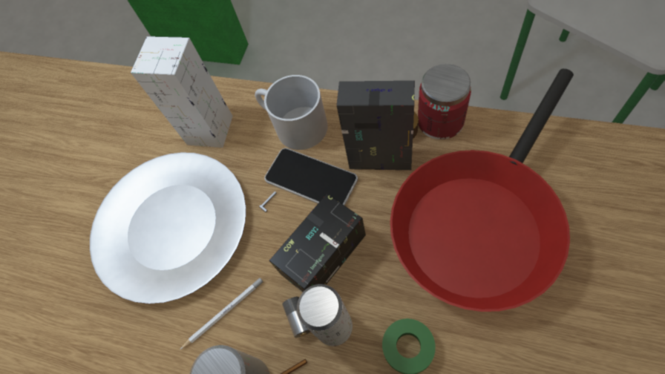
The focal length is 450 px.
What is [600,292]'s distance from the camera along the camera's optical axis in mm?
612

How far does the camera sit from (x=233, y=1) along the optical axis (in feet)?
7.226

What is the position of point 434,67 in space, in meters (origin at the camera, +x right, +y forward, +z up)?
(0.155, 0.687, 0.180)

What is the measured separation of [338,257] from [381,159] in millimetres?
171

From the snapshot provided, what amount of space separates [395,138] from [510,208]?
0.204m

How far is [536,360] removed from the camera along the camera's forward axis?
58.5 centimetres

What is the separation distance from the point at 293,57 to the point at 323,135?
1.310 m

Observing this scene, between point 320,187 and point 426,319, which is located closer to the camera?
point 426,319

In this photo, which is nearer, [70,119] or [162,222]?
[162,222]

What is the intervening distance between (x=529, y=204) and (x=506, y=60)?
4.401ft

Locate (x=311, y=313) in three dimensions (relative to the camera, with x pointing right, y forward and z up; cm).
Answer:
(-2.4, 51.6, -14.4)

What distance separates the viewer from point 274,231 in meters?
0.715

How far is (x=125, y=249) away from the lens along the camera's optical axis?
2.393ft

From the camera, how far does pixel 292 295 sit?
66.5 centimetres

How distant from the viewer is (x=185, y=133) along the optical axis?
2.550 ft

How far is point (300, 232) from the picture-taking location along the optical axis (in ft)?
2.075

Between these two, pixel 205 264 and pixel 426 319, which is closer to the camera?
pixel 426 319

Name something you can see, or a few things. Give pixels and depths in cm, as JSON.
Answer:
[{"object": "pencil", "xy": [223, 312], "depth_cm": 65.9}, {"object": "plate", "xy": [167, 228], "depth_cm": 73.9}, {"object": "phone", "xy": [310, 177], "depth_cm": 74.1}, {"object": "box", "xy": [319, 244], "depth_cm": 62.1}]
